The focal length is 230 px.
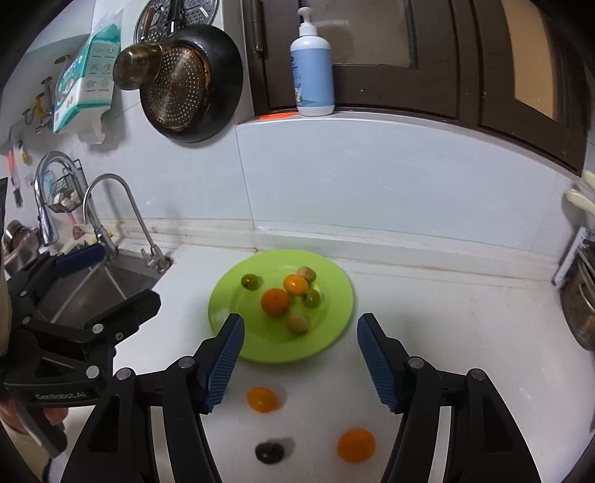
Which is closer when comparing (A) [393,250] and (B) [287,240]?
(A) [393,250]

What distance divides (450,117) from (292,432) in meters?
0.512

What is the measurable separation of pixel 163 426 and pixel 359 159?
1.535ft

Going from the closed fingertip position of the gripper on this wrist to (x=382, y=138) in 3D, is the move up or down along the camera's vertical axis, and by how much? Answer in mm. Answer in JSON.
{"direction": "up", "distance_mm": 205}

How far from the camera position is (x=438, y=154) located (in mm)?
269

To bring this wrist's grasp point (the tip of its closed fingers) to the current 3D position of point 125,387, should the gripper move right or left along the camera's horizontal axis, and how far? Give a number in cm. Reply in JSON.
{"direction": "left", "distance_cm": 6.4}

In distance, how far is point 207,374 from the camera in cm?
7.0

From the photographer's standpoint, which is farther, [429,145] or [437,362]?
[429,145]

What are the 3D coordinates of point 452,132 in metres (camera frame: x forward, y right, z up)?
(0.244, 0.221, 0.181)

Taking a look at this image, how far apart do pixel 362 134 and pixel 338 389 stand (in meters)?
0.341

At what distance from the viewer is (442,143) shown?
257 millimetres

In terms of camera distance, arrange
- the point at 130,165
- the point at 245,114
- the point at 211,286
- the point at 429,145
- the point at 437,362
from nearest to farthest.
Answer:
1. the point at 437,362
2. the point at 429,145
3. the point at 245,114
4. the point at 211,286
5. the point at 130,165

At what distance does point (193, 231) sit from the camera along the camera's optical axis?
48.4cm

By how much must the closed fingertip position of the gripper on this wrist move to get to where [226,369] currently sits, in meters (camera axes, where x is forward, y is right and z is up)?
(-0.044, -0.032, -0.011)

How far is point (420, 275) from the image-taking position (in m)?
0.372

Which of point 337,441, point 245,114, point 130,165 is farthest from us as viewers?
point 130,165

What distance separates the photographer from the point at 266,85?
1.068ft

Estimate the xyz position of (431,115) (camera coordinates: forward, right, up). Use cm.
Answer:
(28.5, 22.0, 23.6)

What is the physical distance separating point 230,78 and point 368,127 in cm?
21.5

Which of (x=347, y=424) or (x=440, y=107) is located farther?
(x=440, y=107)

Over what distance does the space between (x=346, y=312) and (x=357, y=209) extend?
170 millimetres

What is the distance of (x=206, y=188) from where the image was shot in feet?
1.366

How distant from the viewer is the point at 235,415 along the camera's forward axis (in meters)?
0.217

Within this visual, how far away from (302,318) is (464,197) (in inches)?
12.55

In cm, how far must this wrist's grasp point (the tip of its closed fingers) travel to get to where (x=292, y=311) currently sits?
20.9

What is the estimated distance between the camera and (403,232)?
0.370 m

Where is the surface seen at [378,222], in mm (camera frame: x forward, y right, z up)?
(373, 132, 57)
